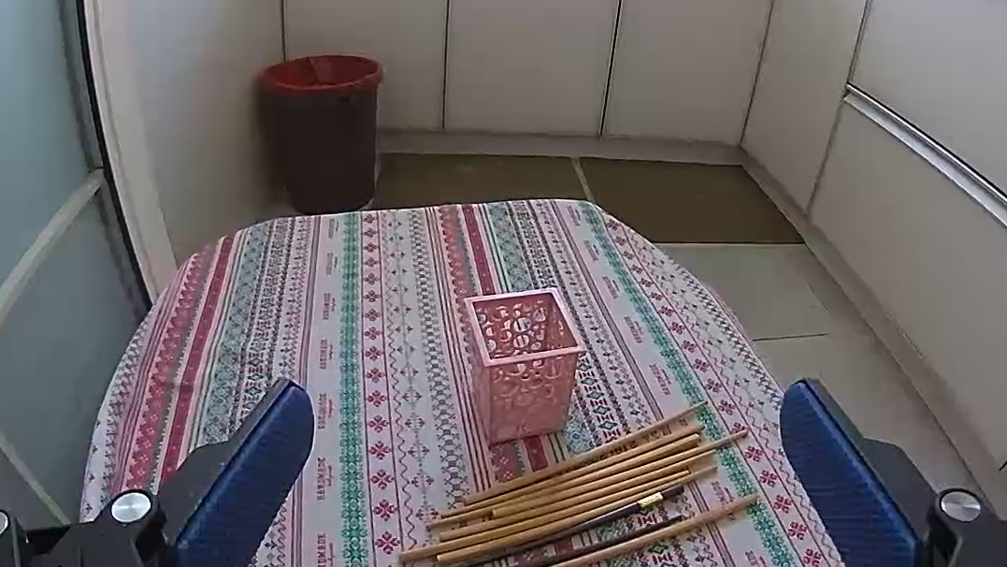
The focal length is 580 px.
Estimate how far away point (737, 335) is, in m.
0.589
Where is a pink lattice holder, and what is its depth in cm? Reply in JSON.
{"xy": [547, 356], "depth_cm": 40.9}
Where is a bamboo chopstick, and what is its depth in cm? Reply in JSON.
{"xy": [734, 507], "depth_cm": 40.4}
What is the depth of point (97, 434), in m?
0.327
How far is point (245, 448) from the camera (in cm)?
8.5
